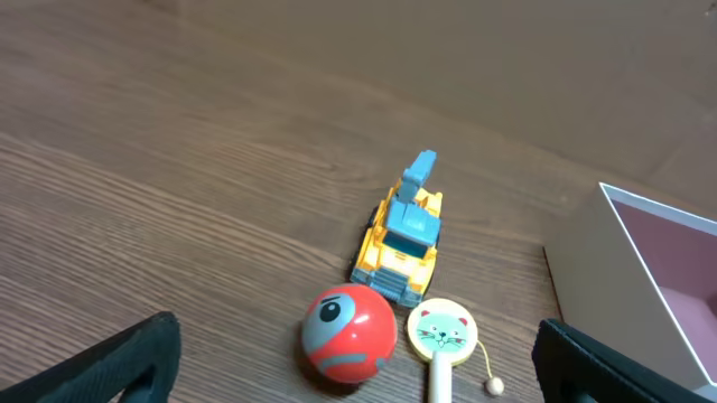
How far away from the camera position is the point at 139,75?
17.30 inches

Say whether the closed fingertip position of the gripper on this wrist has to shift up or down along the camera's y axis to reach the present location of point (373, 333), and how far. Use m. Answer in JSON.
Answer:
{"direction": "down", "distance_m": 0.041}

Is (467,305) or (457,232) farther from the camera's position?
(457,232)

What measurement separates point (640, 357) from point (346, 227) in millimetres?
242

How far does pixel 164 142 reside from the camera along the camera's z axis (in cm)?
36.2

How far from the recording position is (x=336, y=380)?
0.21m

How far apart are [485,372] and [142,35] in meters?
0.61

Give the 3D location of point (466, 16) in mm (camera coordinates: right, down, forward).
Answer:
(149, -263, 510)

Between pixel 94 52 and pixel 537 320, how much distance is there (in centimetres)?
58.8

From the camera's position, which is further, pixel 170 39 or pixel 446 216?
pixel 170 39

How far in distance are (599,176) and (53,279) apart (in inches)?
26.81

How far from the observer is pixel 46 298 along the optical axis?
22.5 centimetres

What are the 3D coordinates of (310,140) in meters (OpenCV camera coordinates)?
(-0.060, -0.074, 0.433)

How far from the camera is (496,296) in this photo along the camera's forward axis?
12.86 inches

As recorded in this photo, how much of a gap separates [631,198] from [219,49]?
563 mm

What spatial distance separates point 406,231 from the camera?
0.857ft

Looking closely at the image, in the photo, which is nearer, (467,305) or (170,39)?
(467,305)

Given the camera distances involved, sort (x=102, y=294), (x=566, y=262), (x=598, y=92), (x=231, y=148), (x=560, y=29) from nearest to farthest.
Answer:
1. (x=102, y=294)
2. (x=566, y=262)
3. (x=231, y=148)
4. (x=560, y=29)
5. (x=598, y=92)

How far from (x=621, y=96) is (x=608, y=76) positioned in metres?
0.04

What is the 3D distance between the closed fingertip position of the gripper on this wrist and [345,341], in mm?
115

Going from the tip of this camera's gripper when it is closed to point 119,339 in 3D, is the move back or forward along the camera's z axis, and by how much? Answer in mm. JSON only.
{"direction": "back", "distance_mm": 20}

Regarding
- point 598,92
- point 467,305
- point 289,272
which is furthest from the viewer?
point 598,92

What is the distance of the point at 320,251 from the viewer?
0.31m

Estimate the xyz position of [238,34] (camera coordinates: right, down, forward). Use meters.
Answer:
(-0.205, -0.282, 0.604)

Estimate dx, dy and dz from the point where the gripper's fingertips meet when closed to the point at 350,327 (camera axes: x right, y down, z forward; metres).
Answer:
(-0.005, 0.036, 0.109)

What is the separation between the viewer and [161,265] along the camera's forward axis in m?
0.26

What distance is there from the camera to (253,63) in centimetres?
54.7
